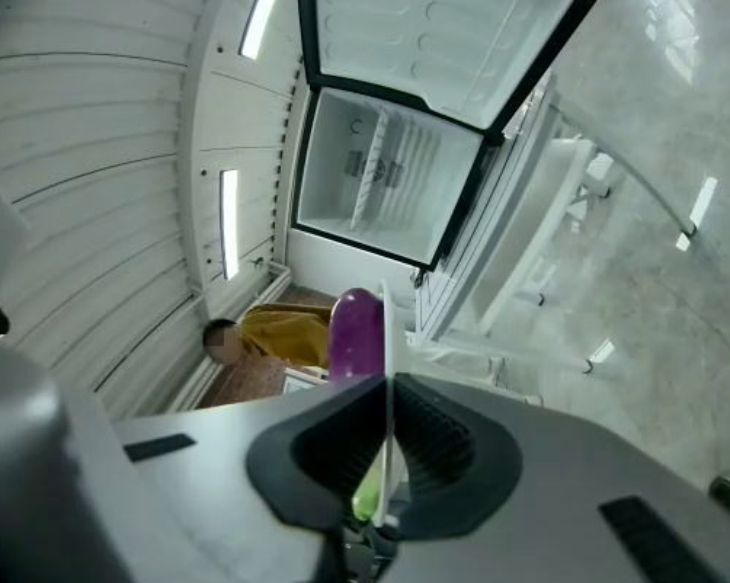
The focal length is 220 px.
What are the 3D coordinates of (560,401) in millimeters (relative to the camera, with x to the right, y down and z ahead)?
(866, 534, 725)

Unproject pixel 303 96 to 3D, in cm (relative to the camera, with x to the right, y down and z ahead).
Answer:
(-96.3, -268.6, 241.6)

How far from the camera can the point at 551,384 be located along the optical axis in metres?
0.808

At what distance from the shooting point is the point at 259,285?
3798 mm

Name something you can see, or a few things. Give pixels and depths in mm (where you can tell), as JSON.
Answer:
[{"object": "plate", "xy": [391, 354]}, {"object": "eggplant", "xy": [357, 336], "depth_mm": 144}]

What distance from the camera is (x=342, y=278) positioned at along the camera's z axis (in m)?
4.002

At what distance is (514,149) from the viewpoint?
34.0cm

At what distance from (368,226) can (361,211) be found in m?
0.056

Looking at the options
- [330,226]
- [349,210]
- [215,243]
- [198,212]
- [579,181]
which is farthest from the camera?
[215,243]

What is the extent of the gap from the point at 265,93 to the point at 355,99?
8.712 ft

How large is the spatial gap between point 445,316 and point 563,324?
2.633 feet

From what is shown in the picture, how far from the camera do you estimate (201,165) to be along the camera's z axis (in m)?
1.719

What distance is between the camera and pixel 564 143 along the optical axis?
377 mm

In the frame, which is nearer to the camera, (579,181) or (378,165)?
(579,181)

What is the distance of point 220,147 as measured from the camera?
71.98 inches

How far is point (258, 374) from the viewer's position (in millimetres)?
2877

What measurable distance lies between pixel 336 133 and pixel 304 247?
3.383 meters

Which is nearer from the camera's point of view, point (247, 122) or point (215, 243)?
point (247, 122)
